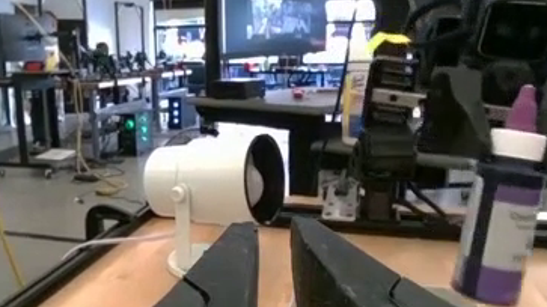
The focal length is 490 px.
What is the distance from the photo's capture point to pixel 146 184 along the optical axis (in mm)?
590

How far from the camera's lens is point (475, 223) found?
283 millimetres

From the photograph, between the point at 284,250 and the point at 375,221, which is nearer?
the point at 284,250

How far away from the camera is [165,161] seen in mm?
583

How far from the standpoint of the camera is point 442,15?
48.3 centimetres

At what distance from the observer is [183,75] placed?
15.682 ft

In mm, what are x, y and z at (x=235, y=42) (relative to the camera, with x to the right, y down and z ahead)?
(-103, -294, 1289)

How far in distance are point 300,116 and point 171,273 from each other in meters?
0.671

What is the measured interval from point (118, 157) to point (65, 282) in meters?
3.903

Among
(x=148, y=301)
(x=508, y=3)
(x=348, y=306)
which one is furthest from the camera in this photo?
(x=148, y=301)

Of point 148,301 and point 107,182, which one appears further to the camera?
point 107,182

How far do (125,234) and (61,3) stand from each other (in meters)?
4.591

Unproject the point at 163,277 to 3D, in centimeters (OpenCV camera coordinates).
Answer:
(-13.7, 15.4, 59.5)

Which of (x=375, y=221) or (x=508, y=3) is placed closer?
(x=508, y=3)

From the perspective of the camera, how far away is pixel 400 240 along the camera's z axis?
2.405 ft

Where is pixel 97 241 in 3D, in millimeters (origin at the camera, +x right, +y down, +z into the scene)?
(-240, 120, 643)

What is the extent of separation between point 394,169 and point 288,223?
0.180 metres

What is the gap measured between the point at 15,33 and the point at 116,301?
4.140 m

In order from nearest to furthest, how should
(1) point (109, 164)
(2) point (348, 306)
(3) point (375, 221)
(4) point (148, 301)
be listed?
(2) point (348, 306)
(4) point (148, 301)
(3) point (375, 221)
(1) point (109, 164)

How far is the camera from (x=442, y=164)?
0.968 metres

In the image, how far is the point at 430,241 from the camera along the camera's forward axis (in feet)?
2.392

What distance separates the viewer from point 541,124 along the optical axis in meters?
0.314
